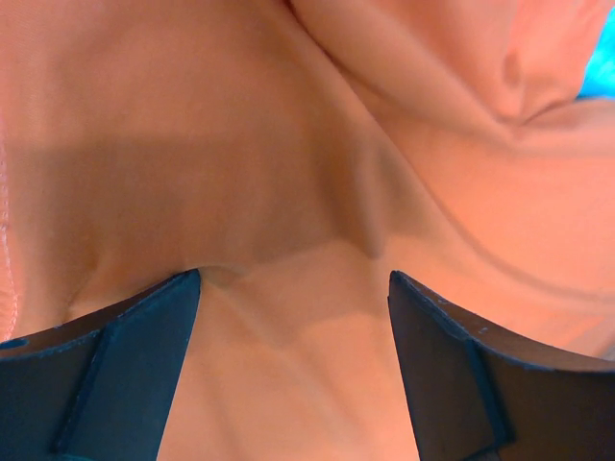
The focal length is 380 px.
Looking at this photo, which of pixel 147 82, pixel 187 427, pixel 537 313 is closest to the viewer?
pixel 147 82

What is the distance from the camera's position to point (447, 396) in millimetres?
86

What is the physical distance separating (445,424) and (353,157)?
9.5cm

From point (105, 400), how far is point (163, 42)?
97 mm

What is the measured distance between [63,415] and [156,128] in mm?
84

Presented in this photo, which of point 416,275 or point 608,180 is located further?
point 608,180

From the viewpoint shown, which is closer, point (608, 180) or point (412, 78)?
point (412, 78)

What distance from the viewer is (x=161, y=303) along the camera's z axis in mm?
115

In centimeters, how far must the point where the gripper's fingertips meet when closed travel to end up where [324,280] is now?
2.3

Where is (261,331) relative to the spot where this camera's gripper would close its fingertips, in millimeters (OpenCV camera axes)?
(-13, 25, 15)

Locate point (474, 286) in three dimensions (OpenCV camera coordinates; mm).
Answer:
(93, 30, 207)

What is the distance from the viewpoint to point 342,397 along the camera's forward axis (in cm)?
20.0

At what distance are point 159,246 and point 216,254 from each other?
0.066 feet

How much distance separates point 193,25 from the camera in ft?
0.363

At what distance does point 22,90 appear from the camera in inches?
3.96

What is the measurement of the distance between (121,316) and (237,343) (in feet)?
0.250

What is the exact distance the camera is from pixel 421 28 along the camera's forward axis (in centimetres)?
13.4

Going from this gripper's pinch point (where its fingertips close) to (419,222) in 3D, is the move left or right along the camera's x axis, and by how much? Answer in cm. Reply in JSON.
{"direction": "right", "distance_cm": 5.8}

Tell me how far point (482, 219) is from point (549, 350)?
0.127m

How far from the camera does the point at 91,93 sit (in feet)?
0.354

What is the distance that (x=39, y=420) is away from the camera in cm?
6.4

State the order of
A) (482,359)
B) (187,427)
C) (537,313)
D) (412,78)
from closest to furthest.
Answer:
(482,359), (412,78), (187,427), (537,313)

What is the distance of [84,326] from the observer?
3.44 inches

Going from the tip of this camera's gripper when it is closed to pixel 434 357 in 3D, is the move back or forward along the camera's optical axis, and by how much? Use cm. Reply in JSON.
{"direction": "back", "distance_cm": 5.5}

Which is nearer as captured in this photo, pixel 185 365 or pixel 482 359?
pixel 482 359

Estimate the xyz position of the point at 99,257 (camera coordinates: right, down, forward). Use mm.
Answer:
(-71, 9, 128)

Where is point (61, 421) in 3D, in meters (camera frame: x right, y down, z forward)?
(-0.045, 0.035, 0.069)
